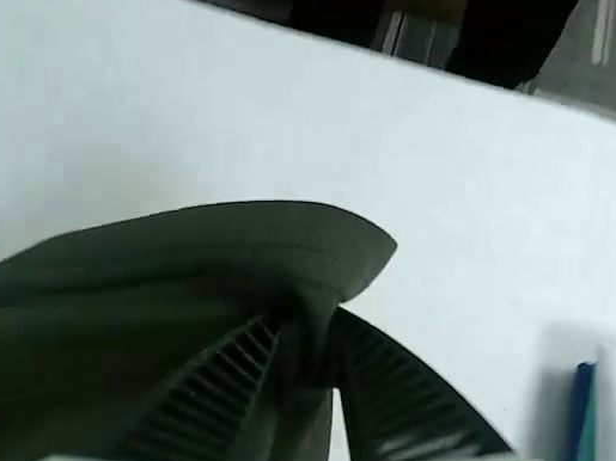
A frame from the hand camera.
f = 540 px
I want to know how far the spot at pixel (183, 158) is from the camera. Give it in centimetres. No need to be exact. That's 34 centimetres.
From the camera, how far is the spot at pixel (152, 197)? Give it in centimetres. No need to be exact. I'd say 33 centimetres.
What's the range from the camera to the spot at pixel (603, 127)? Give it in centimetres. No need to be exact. 34 centimetres.
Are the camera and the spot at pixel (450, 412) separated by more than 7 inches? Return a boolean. False
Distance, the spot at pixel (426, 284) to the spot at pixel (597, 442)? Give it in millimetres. ~115 millimetres
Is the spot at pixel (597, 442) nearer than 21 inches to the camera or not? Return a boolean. True
